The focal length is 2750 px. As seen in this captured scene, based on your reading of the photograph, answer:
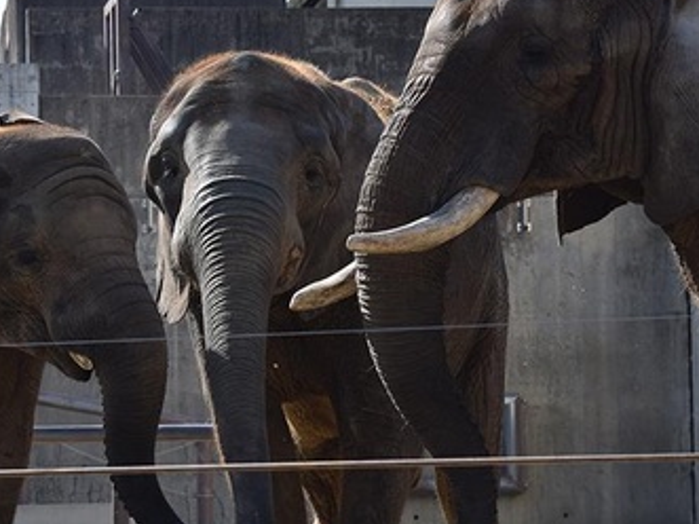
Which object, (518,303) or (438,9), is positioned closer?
(438,9)

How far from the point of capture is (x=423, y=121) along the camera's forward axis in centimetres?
779

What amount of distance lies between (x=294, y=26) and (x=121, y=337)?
575 inches

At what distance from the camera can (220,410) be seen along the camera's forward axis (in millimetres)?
8496

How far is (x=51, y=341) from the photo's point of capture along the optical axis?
29.6 ft

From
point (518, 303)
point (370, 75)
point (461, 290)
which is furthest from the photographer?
point (370, 75)

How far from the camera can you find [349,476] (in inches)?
375

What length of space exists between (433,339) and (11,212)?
1.75 m

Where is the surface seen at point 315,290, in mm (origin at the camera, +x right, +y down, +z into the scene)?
(-106, 89, 8595)

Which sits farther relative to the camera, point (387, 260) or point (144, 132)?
point (144, 132)

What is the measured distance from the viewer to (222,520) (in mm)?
17190

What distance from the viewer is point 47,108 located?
18.1 m

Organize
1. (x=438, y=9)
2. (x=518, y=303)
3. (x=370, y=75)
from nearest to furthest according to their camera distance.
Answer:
(x=438, y=9) → (x=518, y=303) → (x=370, y=75)

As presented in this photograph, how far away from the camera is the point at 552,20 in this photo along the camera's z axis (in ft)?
25.4

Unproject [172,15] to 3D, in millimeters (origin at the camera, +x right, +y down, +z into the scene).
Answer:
(-1498, -2077, 23161)

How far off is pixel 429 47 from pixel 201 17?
15.6m

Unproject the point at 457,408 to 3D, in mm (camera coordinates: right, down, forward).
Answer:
(322, 439, 8237)

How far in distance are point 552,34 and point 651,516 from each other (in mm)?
10409

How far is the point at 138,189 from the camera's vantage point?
57.0 feet

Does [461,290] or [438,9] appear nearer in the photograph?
[438,9]

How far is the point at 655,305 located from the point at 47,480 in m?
4.12

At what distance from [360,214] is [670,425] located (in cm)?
1019

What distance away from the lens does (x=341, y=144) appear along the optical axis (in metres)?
9.77
